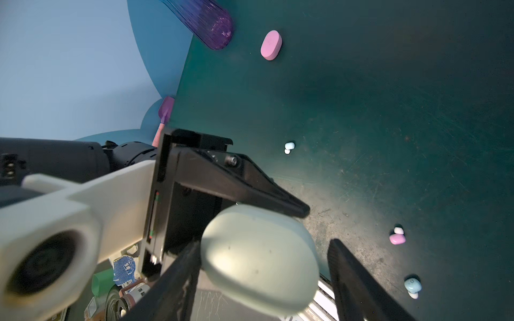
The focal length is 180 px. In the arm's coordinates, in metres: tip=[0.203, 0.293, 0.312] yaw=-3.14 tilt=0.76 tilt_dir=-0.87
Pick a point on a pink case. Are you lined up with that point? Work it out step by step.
Pink case: pixel (272, 44)
Spot straight below the gripper: (258, 253)
Offset right in the picture ≈ -0.131 m, ignoring height (the point only appears right of the landing spot because of the viewpoint)
Offset up in the picture ≈ 0.312 m
Picture right, in the arm's axes = (cos(yaw), sin(yaw)) = (cos(-3.14), sin(-3.14)) = (-1.000, -0.002)
Picture up, in the arm's axes = (-sin(yaw), cos(yaw)) = (0.002, -1.000)
Move = offset right * picture right + offset up * picture up = -0.131 * (-1.000, -0.002) + 0.312 * (0.002, -1.000) = (0.132, -0.312) m
Goal = tip + move = (0.203, 0.293) + (0.132, -0.312) = (0.335, -0.019) m
Length of the move = sqrt(0.132^2 + (-0.312)^2) = 0.339 m
Lined up (within 0.02 m)? 0.339 >= 0.02, so no
